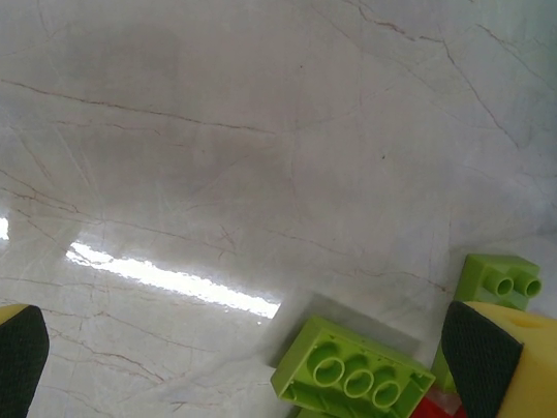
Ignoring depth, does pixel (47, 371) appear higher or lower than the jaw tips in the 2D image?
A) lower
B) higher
A
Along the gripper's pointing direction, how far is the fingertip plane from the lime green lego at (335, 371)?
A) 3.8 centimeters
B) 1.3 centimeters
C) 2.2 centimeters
A
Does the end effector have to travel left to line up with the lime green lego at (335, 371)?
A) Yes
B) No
B
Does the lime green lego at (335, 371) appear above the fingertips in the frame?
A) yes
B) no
B
